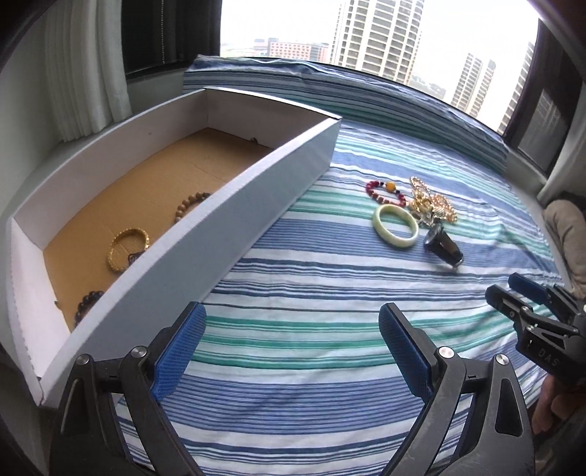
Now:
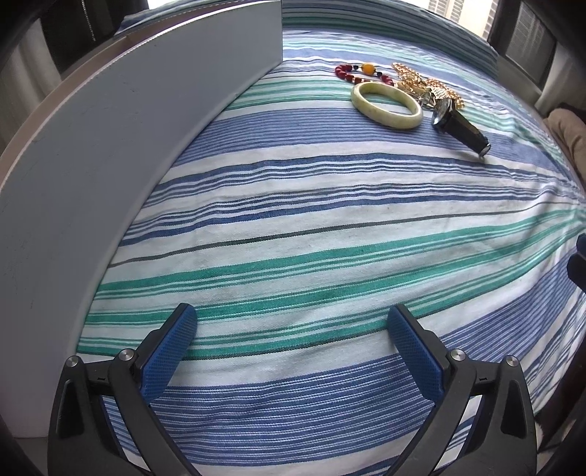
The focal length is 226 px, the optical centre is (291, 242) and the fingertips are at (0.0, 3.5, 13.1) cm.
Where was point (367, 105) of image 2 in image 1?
[381, 228]
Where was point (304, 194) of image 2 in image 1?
[333, 288]
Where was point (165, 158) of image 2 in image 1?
[250, 242]
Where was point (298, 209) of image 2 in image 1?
[329, 297]
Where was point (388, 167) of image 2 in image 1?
[384, 277]
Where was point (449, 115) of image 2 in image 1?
[436, 240]
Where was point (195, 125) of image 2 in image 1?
[270, 221]
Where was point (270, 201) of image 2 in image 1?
[314, 289]
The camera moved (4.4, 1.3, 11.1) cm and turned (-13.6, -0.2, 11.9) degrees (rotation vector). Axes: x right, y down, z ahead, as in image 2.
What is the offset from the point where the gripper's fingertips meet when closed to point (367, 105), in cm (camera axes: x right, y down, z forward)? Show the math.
In image 1: (381, 228)
Lens distortion: too large to triangulate
Depth by eye ≈ 17.3 cm
Right of the camera ≈ 7.1 cm
Down from the camera ≈ -12.7 cm
From the fingertips = (right, down, depth) - fingertips = (7.1, -12.7, 17.3) - (0.0, 3.5, 13.1) = (7.1, -16.2, 4.2) cm
Would closing now pinch that exact spot? no
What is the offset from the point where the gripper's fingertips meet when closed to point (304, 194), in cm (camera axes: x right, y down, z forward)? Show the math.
In image 1: (333, 288)
Lens distortion: too large to triangulate
Depth by eye ≈ 14.2 cm
Right of the camera = (x - centre x) * depth / focal length = (304 - 291) * 14.2 / 226 = 0.8 cm
Down from the camera = (y - centre y) * depth / focal length = (194 - 242) * 14.2 / 226 = -3.0 cm
From the fingertips = (right, down, depth) - fingertips = (0.8, -3.0, 14.2) - (0.0, 3.5, 13.1) = (0.8, -6.5, 1.1) cm
Would closing now pinch that exact spot? no
